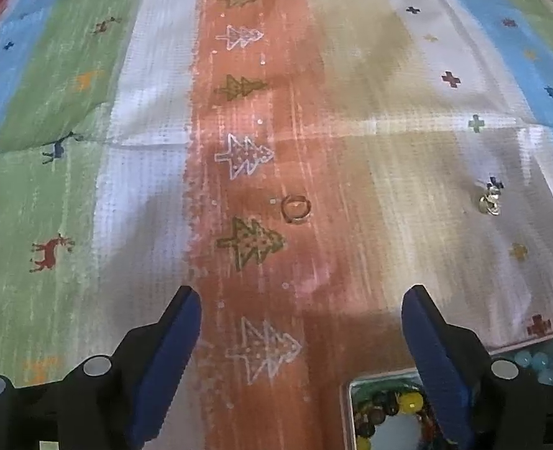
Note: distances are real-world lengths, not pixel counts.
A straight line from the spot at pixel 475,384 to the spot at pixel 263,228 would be 185 millimeters long.
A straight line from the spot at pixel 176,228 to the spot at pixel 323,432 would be 152 millimeters long.
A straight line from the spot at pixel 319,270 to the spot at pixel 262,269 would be 35 millimeters long.
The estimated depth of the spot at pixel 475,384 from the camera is 71 millimeters.
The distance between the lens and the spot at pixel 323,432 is 190 millimeters.
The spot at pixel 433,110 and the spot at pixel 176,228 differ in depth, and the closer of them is the spot at pixel 176,228.
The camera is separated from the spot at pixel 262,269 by 232 millimeters.
